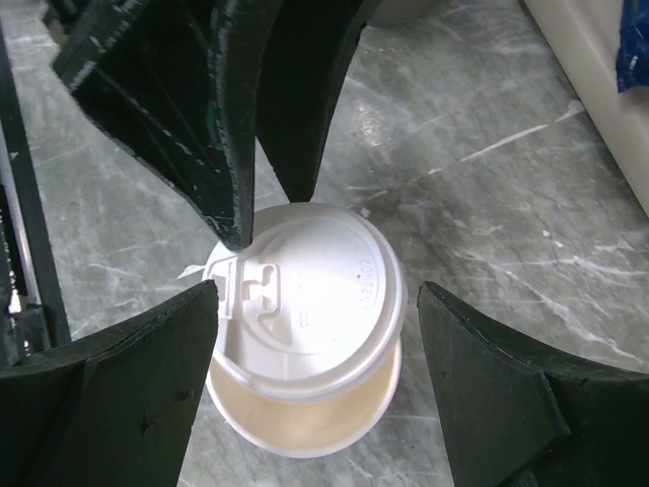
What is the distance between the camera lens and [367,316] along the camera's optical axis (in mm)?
154

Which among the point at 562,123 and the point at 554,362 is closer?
the point at 554,362

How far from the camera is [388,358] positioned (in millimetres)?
163

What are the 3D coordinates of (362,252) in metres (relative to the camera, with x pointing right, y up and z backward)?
(0.013, -0.004, -0.165)

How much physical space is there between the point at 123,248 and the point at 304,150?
0.217 metres

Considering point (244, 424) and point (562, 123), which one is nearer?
point (244, 424)

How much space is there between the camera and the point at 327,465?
0.877ft

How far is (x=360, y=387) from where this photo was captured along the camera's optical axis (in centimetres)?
16.6

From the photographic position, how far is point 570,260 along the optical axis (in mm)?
258

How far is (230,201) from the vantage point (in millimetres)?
146

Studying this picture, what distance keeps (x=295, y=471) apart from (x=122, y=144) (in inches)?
9.32

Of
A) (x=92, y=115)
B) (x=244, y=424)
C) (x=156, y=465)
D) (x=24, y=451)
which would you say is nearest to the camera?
(x=24, y=451)

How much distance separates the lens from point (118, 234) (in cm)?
32.2

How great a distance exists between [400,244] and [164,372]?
202 mm

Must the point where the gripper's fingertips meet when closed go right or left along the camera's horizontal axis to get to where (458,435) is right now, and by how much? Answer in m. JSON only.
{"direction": "right", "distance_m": 0.038}

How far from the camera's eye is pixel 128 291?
1.027ft

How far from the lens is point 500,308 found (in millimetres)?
262

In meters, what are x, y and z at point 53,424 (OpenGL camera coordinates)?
(-0.044, -0.029, -0.062)

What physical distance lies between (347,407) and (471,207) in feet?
0.551

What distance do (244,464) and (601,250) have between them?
28.0 cm

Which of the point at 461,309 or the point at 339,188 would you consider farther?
the point at 339,188

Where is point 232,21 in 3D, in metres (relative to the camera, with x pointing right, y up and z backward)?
(-0.022, 0.049, -0.088)

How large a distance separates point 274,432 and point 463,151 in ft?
0.713

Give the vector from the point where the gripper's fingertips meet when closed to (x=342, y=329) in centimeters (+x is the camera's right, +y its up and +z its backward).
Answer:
(0.9, -1.6, -0.6)

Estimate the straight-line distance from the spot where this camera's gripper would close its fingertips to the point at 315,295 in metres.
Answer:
0.013

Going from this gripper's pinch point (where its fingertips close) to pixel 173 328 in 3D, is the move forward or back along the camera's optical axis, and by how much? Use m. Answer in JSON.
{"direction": "back", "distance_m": 0.042}

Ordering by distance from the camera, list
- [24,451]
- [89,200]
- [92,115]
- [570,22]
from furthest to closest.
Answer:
[89,200] > [570,22] > [92,115] > [24,451]
